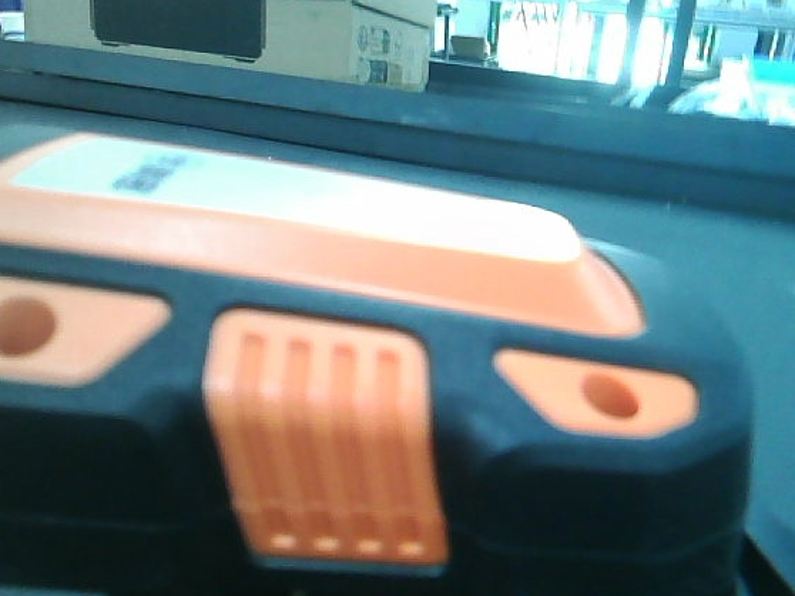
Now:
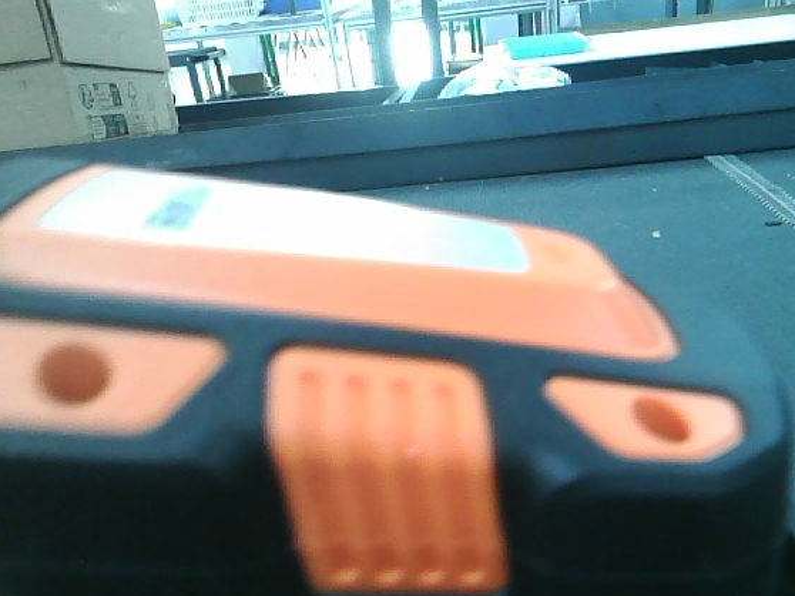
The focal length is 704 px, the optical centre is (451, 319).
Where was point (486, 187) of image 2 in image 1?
[733, 222]
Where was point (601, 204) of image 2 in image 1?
out of view
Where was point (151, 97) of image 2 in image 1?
[412, 50]
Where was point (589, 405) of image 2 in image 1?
moved
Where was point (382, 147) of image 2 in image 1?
[633, 154]
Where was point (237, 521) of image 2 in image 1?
on the gripper
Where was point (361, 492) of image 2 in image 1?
moved
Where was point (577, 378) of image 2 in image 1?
moved
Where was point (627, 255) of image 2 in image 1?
out of view
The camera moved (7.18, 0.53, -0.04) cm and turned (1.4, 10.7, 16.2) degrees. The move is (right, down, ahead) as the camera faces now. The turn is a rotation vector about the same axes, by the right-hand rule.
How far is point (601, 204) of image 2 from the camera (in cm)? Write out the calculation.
Same point in image 1: out of view, so can't triangulate
Estimated depth ≈ 64.1 cm
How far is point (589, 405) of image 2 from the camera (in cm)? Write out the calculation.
Same point in image 1: it moved, so can't triangulate
Estimated depth ≈ 6.7 cm
